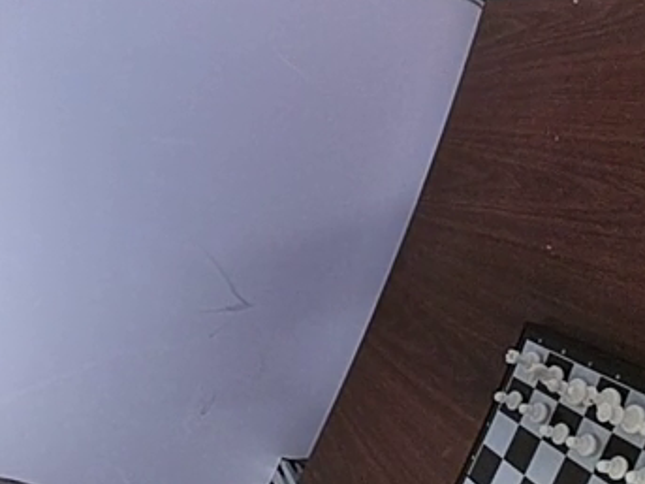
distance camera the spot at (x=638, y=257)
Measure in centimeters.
46cm.
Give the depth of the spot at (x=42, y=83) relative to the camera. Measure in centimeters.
70cm.
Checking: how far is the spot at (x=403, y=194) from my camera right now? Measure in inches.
34in.
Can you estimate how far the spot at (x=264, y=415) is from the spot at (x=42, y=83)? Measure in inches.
21in.
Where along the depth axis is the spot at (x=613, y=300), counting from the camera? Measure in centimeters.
47cm.
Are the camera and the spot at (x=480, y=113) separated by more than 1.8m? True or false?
False.
